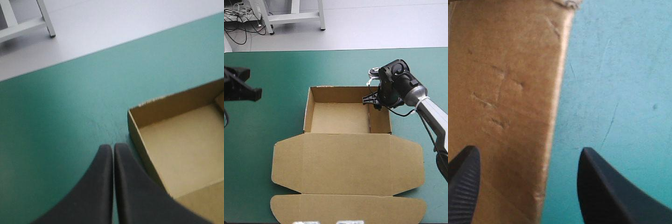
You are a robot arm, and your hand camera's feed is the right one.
What is the up/down distance the TCP must travel in the tool frame to align with the teal-green cover seen at <624, 86>? Use millimeters. No need to be exact. Count down as positive.
-4
Along the gripper's forward direction, how far do the fingertips have left to the teal-green cover seen at <624, 86>? Use millimeters. No need to be exact.
101
What's the horizontal offset of the teal-green cover seen at <624, 86> from the tool tip in this view? Use millimeters. No need to be exact. Positive means right.
+77
